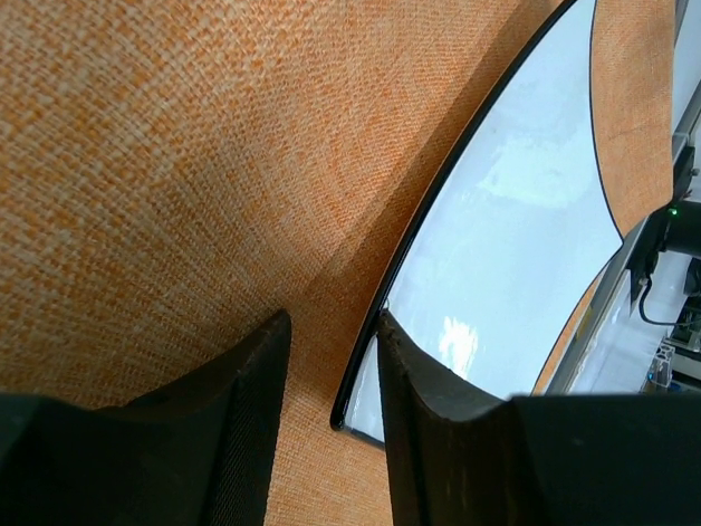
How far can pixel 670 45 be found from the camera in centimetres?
30.7

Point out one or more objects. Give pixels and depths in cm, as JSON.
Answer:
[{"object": "plate", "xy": [516, 218], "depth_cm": 22.4}, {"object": "cloth", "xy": [157, 161], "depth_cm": 10.0}]

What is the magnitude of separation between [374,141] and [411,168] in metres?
0.023

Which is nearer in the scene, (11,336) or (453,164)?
(11,336)

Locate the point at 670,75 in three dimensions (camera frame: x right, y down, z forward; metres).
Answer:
(0.237, -0.139, 0.324)

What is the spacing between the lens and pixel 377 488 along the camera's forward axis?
0.220 meters

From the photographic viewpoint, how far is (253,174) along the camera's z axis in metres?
0.120

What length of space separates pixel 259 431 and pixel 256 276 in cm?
4.6

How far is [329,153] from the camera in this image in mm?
140

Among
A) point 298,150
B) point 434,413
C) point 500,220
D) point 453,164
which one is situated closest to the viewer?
point 434,413

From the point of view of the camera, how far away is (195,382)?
86 millimetres

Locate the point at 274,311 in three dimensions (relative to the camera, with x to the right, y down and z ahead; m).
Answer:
(-0.024, 0.015, 0.139)

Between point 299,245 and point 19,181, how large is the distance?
7.5 cm

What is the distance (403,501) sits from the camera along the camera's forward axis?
7.8 centimetres

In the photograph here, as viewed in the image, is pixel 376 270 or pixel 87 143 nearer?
pixel 87 143

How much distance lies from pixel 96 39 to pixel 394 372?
92mm

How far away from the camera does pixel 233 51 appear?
107 mm

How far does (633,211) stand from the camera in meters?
0.390
